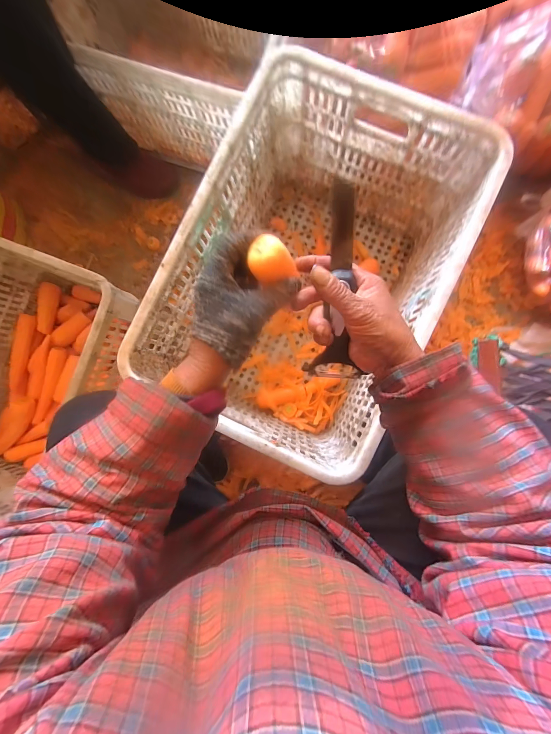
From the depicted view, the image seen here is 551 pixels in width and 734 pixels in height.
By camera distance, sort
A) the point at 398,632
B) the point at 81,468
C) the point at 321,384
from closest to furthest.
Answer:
the point at 398,632 → the point at 81,468 → the point at 321,384

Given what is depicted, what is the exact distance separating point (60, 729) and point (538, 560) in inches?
11.94

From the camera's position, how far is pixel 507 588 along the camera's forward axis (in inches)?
8.13

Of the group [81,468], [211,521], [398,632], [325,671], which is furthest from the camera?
[211,521]

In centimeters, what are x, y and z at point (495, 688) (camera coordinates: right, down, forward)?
(11.4, 16.7, 15.5)

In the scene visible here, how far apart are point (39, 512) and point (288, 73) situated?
70.3cm

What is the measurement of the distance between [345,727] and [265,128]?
731 mm

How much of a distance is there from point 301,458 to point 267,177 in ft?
1.987

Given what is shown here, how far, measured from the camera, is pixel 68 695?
0.458ft

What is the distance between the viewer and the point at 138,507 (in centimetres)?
26.8

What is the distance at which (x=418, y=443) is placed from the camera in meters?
0.272

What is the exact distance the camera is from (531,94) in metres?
0.591

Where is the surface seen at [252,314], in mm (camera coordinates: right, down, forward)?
(-20, -47, 268)

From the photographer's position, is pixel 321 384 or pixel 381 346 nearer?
pixel 381 346

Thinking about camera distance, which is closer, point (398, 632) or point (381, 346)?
point (398, 632)

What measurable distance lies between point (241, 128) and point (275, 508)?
57.8cm

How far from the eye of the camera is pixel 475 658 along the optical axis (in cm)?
17.4

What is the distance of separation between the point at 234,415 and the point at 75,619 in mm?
359

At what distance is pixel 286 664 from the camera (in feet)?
0.448

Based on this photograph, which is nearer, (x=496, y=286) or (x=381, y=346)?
(x=381, y=346)

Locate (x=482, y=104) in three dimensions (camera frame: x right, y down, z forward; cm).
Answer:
(43.9, -55.7, 63.4)

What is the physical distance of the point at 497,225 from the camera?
76.0 cm

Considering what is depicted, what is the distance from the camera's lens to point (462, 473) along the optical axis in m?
0.254
